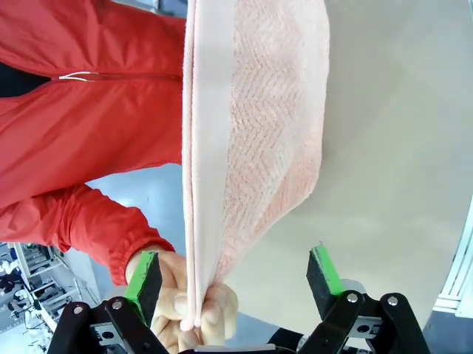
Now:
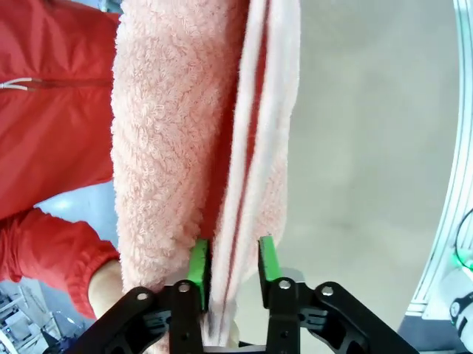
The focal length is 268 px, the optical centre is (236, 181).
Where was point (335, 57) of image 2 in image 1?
[357, 54]
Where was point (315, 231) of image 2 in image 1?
[346, 218]
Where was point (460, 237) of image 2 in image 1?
out of view
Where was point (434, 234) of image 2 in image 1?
[462, 224]
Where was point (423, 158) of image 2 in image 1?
[446, 147]
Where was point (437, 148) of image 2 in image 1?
[460, 136]
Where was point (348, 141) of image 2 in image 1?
[373, 132]
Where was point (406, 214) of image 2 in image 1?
[432, 203]
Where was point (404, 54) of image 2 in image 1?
[422, 46]
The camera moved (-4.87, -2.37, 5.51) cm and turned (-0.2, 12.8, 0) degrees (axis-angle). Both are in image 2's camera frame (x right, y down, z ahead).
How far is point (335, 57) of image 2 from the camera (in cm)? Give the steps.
Same point in image 1: (357, 54)
Lens distortion: too large to triangulate
Estimated depth ≈ 42.9 cm
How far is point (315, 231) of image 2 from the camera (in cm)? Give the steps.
Same point in image 1: (346, 218)
Lens distortion: too large to triangulate
Estimated depth ≈ 51.0 cm
